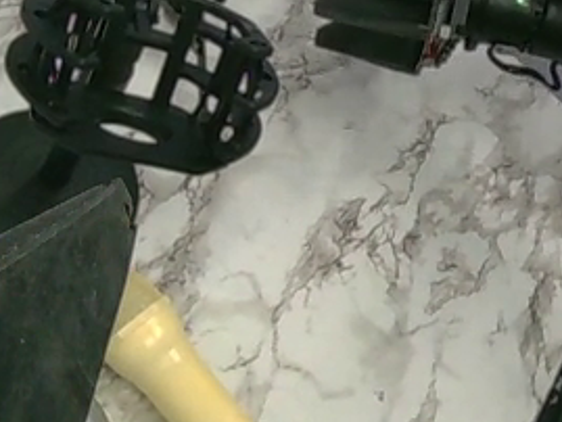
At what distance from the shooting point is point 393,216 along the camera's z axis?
0.648 metres

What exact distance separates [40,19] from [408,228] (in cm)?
39.4

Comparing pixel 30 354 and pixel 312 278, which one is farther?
pixel 312 278

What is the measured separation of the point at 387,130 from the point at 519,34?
0.193 m

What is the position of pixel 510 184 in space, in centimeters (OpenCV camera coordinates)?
(20.9, -2.3, 72.6)

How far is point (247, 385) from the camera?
532 mm

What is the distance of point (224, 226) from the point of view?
58.0 centimetres

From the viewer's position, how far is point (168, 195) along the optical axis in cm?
57.2

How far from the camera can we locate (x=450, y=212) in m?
0.677

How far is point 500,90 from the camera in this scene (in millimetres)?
787

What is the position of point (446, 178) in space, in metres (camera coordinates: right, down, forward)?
(0.142, -0.028, 0.695)

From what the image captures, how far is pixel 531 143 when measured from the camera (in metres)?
0.768

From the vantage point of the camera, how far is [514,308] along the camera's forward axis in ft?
2.155

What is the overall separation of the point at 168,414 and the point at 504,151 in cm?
41.2

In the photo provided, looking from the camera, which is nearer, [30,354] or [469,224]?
[30,354]

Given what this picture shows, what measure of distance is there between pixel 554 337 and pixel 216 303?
0.950ft

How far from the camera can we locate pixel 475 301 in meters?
0.643

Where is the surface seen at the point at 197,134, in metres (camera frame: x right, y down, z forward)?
(-0.034, -0.032, 0.349)

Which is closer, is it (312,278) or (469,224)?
(312,278)

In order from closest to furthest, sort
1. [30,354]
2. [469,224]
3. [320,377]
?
[30,354] → [320,377] → [469,224]

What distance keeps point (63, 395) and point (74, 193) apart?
1.324 feet

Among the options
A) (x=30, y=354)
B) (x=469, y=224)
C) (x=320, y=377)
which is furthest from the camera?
(x=469, y=224)

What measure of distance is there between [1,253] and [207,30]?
0.227m
